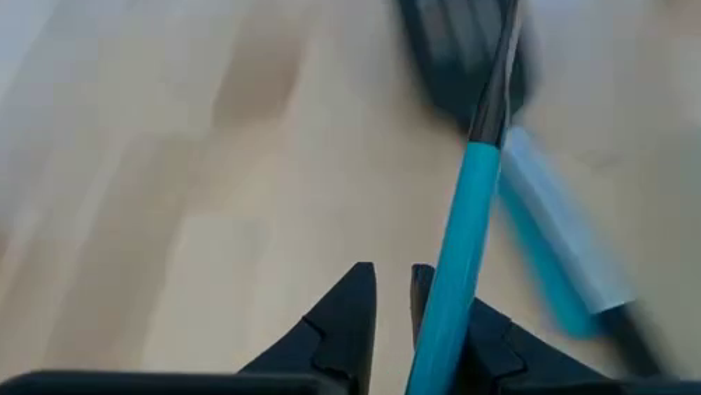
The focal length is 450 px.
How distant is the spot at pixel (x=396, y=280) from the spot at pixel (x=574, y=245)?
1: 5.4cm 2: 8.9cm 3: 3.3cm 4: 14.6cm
2
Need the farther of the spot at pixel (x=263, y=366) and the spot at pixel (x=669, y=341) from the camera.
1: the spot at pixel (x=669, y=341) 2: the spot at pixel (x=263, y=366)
1
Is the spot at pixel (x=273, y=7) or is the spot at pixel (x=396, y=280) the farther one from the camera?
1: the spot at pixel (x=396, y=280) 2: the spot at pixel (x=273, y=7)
2
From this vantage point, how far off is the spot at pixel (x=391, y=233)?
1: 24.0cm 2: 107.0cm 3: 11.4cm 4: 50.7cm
1
